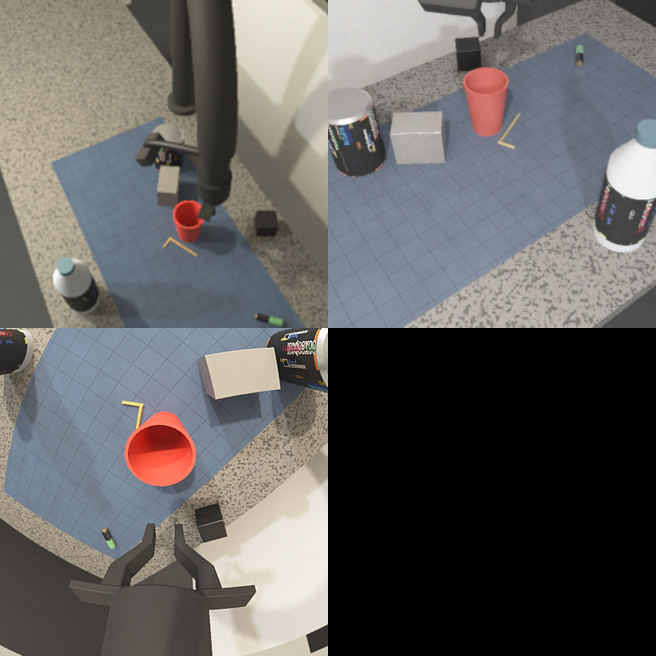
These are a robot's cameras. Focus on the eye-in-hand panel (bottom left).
- sensor-to-hex key at pixel (139,412) distance (m): 0.228
- viewer distance to the surface at (160,539) (m): 0.374
- far object the battery at pixel (108,538) vs the block at pixel (239,372): battery
